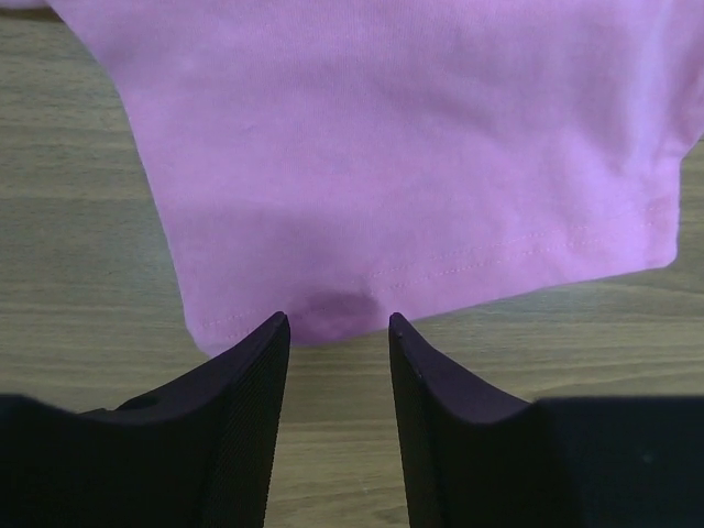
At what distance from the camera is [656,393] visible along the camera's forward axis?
0.197 metres

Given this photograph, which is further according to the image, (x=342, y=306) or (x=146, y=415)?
(x=342, y=306)

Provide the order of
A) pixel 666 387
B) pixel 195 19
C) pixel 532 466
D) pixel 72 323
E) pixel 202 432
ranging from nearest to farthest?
pixel 532 466
pixel 202 432
pixel 195 19
pixel 72 323
pixel 666 387

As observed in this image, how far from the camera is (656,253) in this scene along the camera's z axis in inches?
6.74

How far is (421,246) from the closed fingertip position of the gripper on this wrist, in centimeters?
4.3

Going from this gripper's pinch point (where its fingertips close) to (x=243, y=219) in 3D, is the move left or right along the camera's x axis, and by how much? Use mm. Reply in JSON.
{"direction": "left", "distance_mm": 32}

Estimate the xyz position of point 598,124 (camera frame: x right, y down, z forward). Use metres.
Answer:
(0.087, -0.051, 0.152)

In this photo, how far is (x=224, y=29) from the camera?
129 mm

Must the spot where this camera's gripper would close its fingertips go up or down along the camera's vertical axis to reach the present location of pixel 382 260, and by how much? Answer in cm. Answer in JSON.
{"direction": "up", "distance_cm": 2.2}

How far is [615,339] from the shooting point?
0.184m

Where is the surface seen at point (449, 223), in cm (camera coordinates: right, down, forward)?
(3.5, -1.7, 15.9)

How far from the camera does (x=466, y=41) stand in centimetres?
13.7

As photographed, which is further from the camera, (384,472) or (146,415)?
(384,472)

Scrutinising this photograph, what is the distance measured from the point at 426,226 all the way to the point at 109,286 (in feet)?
0.384

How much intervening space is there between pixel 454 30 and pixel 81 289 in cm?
15.6

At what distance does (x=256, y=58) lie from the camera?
133 millimetres

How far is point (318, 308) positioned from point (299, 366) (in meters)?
0.027

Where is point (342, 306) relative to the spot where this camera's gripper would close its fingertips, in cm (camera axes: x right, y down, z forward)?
(0.2, -0.5, 1.7)

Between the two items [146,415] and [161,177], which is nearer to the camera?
[146,415]

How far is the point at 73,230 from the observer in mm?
146

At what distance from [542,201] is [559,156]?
0.055 feet

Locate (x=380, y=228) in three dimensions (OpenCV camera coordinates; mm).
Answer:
(9, -15, 156)

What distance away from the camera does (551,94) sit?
0.479 ft

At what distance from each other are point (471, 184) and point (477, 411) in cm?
10.3

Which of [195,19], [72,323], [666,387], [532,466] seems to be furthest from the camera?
[666,387]

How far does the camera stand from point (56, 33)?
0.127 m

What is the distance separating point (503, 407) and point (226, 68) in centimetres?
12.4
